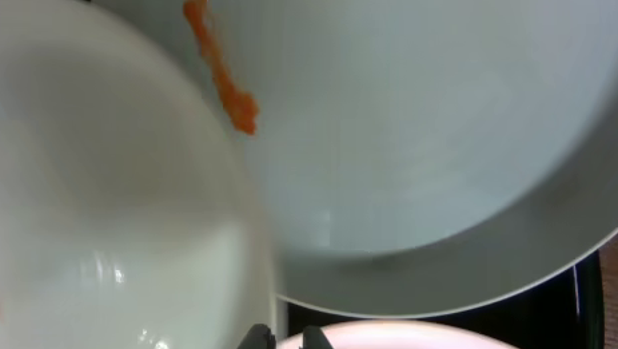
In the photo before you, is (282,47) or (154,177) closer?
(154,177)

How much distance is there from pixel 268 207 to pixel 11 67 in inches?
3.98

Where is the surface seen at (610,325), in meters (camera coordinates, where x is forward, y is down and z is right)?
(0.174, 0.059, 0.118)

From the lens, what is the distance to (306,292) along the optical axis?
15.7 cm

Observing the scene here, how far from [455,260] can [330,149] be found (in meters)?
0.060

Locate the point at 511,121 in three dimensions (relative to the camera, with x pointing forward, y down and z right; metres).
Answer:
(0.154, -0.018, 0.070)

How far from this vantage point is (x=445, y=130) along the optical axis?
0.158 m

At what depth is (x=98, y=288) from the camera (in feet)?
0.492

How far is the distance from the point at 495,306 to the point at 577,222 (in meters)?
0.048

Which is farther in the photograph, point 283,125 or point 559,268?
point 283,125

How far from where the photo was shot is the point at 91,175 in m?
0.144

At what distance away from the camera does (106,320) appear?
0.498ft

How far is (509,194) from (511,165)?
0.010 metres

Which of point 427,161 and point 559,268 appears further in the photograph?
point 427,161

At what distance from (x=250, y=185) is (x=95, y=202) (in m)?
0.056

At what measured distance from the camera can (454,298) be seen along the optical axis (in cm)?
14.6

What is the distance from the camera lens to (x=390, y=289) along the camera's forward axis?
155 millimetres

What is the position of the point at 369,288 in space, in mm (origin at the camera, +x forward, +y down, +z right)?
(157, 41, 22)

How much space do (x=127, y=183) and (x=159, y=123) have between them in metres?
0.024

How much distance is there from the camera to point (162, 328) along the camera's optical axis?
0.488 ft

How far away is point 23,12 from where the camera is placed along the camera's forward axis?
130 millimetres
